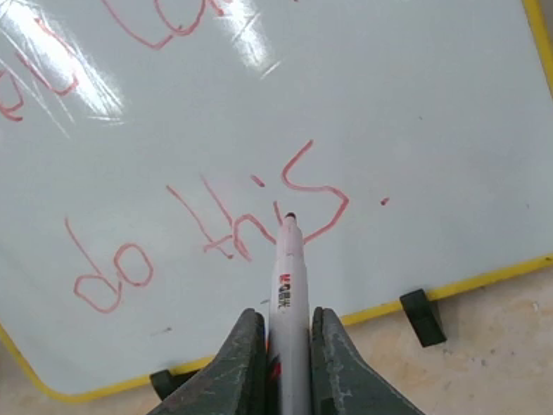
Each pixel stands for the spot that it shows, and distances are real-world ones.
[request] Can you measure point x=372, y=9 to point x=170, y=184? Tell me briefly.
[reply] It comes to 13.3 centimetres.
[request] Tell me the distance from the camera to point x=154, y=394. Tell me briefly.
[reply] About 40.0 centimetres from the camera.
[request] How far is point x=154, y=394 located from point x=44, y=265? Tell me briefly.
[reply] They're about 11.2 centimetres apart.
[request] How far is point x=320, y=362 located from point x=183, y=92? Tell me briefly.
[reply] That's roughly 21.3 centimetres.
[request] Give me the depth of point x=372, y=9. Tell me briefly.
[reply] Around 26.4 centimetres.
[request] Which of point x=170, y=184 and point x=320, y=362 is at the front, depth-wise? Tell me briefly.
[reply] Point x=320, y=362 sits closer.
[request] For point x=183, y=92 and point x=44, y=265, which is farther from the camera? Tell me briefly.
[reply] That would be point x=44, y=265.
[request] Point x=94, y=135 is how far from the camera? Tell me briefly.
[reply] About 31.8 centimetres.
